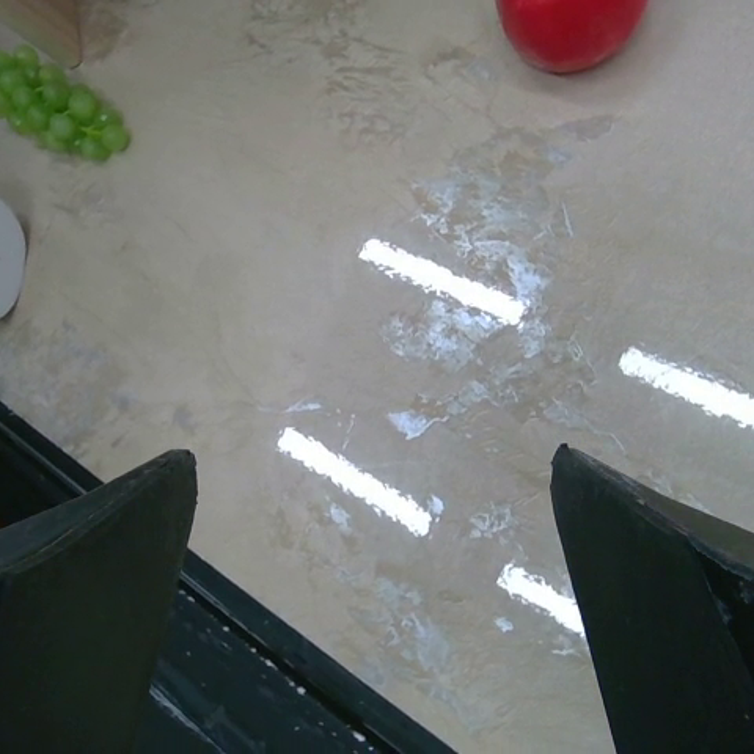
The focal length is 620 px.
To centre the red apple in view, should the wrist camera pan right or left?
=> right
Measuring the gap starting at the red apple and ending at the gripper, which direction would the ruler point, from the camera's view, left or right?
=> left
